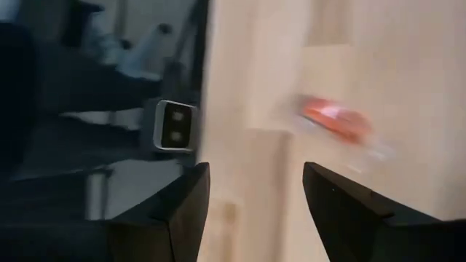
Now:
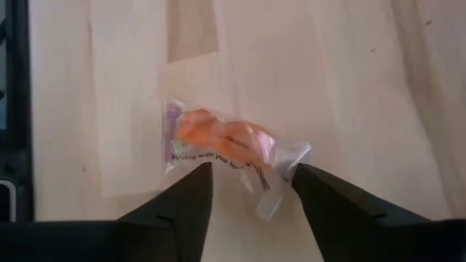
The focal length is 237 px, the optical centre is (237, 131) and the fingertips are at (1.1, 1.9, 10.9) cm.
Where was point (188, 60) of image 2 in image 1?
[321, 49]
